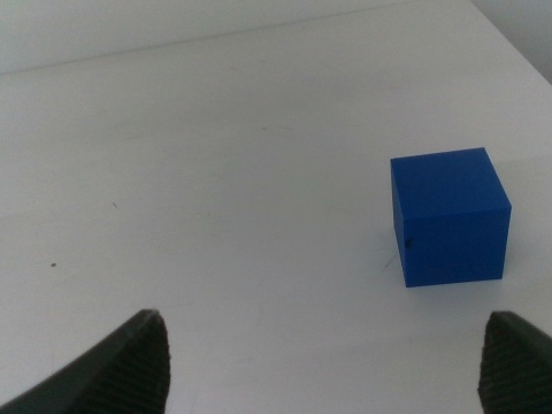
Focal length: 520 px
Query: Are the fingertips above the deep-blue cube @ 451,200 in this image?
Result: no
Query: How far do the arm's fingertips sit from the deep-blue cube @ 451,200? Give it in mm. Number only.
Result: 154
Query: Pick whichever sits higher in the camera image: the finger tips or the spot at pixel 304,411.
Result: the finger tips
